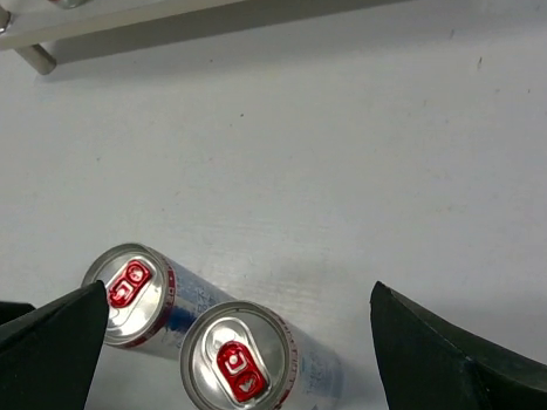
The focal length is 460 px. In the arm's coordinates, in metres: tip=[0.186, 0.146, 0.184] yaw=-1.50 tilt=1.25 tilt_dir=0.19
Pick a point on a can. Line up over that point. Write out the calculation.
Can: at (252, 366)
Spot straight below the gripper: (283, 323)
Offset right in the picture: about -0.012 m
Offset up in the picture: about -0.017 m
Picture right, in the arm's axes = (cos(yaw), sin(yaw)) = (cos(-1.50), sin(-1.50)) = (0.071, -0.997)
Picture up, in the arm's axes = (-sin(yaw), cos(yaw)) = (0.997, 0.071)
Move = offset right * picture right + offset up * picture up = -0.012 * (0.071, -0.997) + (-0.017) * (0.997, 0.071) = (-0.018, 0.011) m
New position = tip + move = (0.186, 0.146) + (-0.018, 0.011) = (0.168, 0.157) m
Distance to move = sqrt((-0.018)^2 + 0.011^2) = 0.021 m
Lined up already (within 0.02 m)? 0.021 >= 0.02, so no
